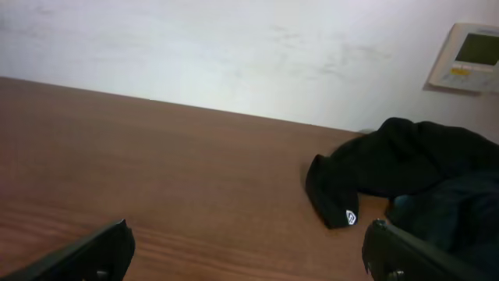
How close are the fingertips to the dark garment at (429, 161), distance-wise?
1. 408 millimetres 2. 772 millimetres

1

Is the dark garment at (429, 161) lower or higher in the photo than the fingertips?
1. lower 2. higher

2

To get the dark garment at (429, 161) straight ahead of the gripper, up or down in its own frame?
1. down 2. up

1

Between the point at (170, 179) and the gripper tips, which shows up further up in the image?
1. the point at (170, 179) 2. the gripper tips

1

